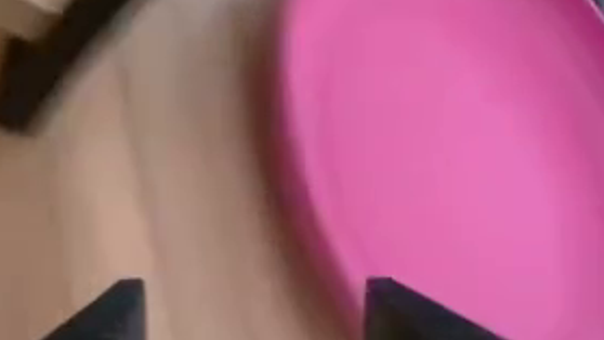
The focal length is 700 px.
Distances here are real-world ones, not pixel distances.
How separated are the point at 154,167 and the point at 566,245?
0.17 m

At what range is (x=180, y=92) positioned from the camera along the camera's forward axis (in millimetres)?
192

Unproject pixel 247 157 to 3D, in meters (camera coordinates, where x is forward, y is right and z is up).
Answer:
(0.200, -0.016, 0.004)

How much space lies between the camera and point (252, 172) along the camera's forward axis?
199mm

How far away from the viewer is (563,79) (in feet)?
1.00

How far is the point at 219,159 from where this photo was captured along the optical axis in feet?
0.63

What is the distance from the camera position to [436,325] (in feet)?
0.29

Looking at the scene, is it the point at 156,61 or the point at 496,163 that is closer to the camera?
the point at 156,61

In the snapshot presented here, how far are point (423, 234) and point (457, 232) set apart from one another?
0.061 ft

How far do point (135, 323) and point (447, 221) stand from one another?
171mm

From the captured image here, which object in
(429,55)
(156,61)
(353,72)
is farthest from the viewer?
(429,55)

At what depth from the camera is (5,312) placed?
0.468ft

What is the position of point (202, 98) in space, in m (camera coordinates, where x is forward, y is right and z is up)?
(0.196, -0.028, 0.020)

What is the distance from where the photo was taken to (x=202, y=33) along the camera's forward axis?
20.4 cm

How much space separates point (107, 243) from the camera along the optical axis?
163 millimetres

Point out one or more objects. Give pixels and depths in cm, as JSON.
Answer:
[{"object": "magenta plate", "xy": [494, 161], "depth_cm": 27.5}]

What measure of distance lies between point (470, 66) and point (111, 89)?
15.7 centimetres

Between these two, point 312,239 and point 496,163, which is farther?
point 496,163
